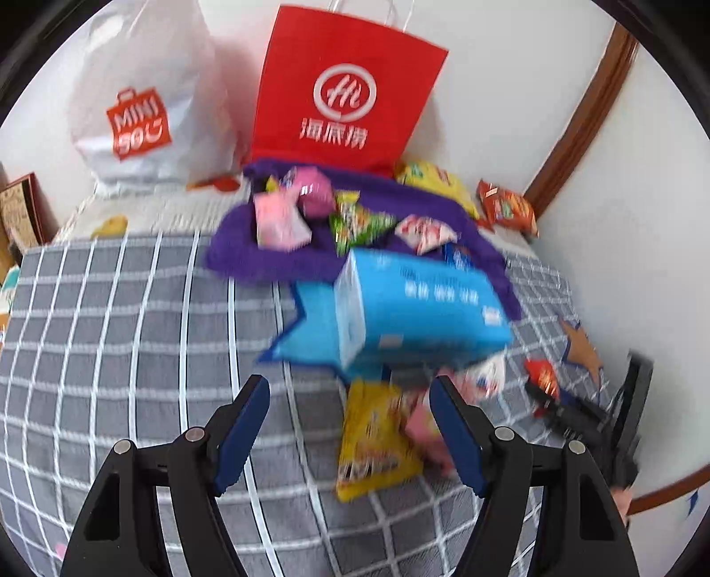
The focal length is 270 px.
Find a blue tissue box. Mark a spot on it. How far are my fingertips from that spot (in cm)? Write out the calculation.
Where the fingertips would meet: pixel (349, 378), depth ≈ 13.1 cm
Blue tissue box: pixel (403, 309), depth ≈ 19.8 cm
Ahead = object depth − fingertip depth = 19.8 − 13.1 = 6.7 cm
Right of the fingertips ≈ 3.9 cm
Down from the fingertips ≈ -3.3 cm
Straight-line distance = √(ahead² + right² + down²) = √(6.7² + 3.9² + (-3.3)²) = 8.4 cm
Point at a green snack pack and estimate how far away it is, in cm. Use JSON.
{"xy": [356, 225], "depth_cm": 27.6}
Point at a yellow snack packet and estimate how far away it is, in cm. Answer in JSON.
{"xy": [378, 457], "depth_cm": 15.0}
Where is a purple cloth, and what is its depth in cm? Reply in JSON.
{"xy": [235, 255], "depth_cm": 21.9}
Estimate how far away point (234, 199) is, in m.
0.314
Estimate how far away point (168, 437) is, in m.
0.142
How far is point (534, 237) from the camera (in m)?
0.618
